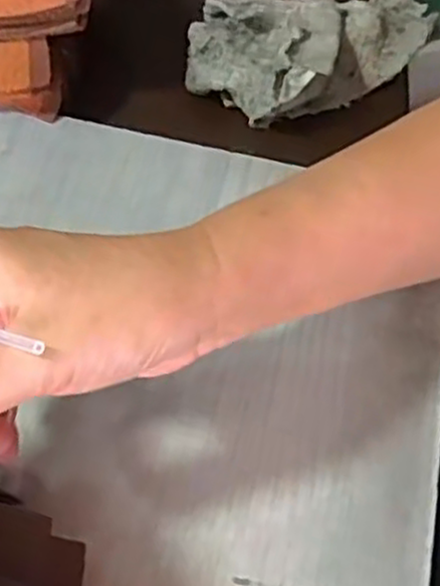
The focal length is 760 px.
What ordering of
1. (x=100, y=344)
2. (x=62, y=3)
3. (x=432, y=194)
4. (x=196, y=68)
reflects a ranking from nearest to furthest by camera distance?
1. (x=100, y=344)
2. (x=432, y=194)
3. (x=62, y=3)
4. (x=196, y=68)

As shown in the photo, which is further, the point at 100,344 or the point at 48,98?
the point at 48,98

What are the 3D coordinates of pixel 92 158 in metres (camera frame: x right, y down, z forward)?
(-0.071, -0.076, 0.414)

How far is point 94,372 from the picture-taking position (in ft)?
0.844

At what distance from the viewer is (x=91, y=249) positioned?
26.0 cm

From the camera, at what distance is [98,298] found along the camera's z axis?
9.91 inches

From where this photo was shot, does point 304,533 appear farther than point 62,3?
No

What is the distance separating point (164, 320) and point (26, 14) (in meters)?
0.216

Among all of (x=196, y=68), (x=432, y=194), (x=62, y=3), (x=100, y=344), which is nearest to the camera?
(x=100, y=344)

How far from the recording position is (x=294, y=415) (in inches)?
13.76

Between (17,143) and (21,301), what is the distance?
0.192 metres

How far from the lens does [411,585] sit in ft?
1.048

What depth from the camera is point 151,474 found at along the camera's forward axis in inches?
13.40

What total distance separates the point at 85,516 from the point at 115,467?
0.024 metres

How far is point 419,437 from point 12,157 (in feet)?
0.831

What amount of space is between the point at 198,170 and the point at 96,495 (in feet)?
0.591

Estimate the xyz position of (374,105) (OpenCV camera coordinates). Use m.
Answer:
(0.092, -0.113, 0.452)

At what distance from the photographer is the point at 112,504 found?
33.5 centimetres

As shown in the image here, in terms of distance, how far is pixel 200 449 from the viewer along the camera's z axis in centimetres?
34.3

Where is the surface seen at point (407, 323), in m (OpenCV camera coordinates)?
(0.089, 0.013, 0.373)

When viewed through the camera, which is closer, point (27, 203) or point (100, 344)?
point (100, 344)

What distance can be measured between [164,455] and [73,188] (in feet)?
0.495

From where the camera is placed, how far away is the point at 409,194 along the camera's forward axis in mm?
304
